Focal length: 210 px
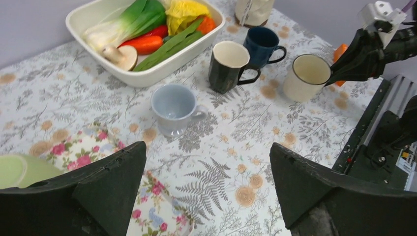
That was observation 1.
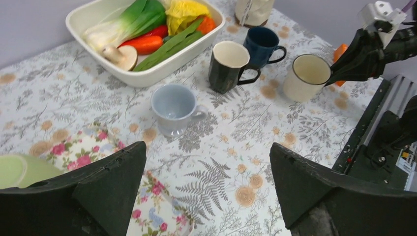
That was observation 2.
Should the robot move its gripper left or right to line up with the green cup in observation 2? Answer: left
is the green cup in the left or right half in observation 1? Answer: left
